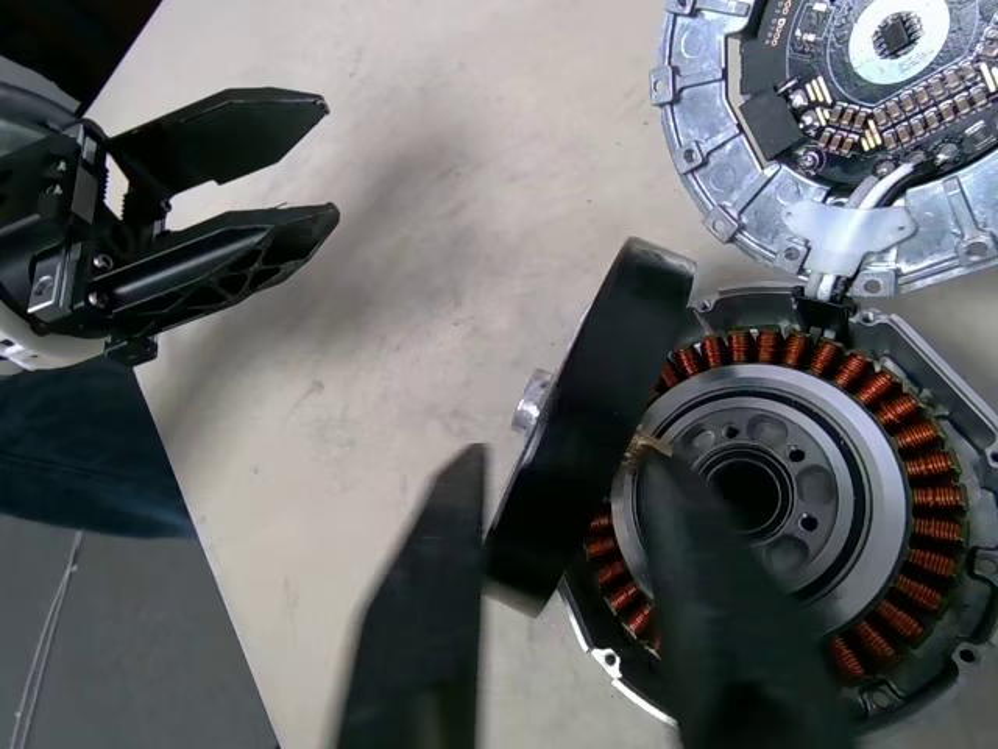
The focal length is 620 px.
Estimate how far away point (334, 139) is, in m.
0.293
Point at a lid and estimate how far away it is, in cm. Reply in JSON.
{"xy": [841, 142], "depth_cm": 11.2}
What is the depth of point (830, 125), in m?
0.113
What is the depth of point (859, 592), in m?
0.105
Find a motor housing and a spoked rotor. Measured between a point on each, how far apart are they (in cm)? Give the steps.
Motor housing: pixel (780, 517), depth ~ 11.5 cm
Spoked rotor: pixel (583, 412), depth ~ 8.6 cm
Difference across the image ~ 4.6 cm
Depth difference = 11.5 - 8.6 = 2.9 cm
Total distance = sqrt(difference across the image**2 + depth difference**2) = sqrt(4.6**2 + 2.9**2) = 5.4 cm
